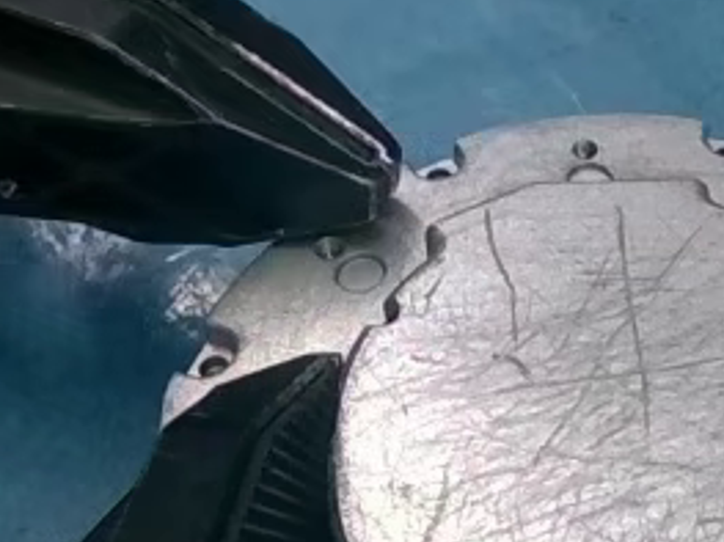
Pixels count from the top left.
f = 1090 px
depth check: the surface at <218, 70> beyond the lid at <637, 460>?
yes
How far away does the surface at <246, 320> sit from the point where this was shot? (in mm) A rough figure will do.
112 millimeters
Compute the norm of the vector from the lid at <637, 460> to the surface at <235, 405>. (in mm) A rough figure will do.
34 millimeters
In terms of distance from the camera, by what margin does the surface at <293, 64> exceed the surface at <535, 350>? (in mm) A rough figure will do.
21 millimeters
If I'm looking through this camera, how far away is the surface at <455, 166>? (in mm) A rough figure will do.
120 millimeters
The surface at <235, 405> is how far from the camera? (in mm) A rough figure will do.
94 millimeters
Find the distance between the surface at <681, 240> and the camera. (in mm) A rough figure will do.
105 millimeters
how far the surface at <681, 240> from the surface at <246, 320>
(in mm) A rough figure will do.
44 millimeters
